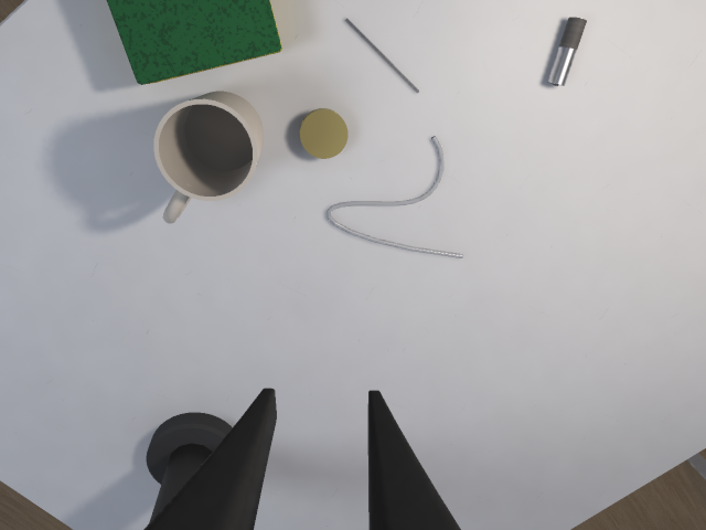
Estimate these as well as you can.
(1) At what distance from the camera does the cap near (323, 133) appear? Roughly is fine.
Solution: 407 mm.
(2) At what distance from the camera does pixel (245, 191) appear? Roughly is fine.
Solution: 431 mm.
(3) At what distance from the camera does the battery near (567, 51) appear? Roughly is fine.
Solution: 405 mm.
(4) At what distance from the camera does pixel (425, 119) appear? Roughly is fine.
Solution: 426 mm.
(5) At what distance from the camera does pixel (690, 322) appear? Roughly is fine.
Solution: 535 mm.
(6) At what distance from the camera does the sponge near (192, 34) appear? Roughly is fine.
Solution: 347 mm.
